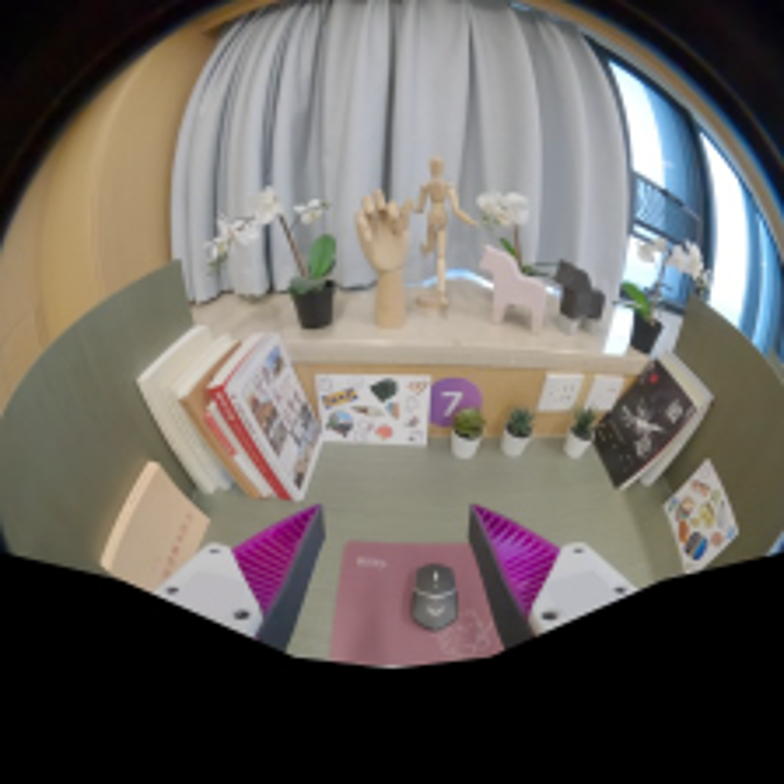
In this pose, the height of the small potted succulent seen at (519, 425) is 9 centimetres.
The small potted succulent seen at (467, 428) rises 9 centimetres from the work surface.
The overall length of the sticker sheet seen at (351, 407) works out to 21 centimetres.
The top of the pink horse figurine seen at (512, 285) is 36 centimetres above the work surface.
